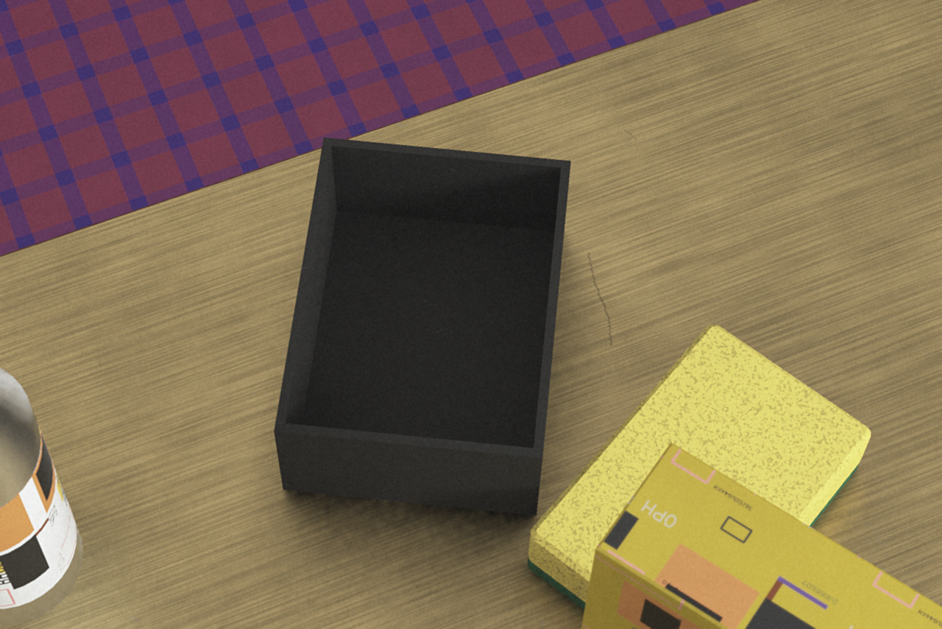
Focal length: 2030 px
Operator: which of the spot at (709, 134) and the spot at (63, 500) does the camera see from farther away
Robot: the spot at (709, 134)
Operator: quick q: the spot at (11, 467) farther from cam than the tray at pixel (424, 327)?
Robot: no
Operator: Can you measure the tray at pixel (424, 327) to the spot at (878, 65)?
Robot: approximately 0.221 m
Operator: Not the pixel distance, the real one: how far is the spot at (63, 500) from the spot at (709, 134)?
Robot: approximately 0.295 m
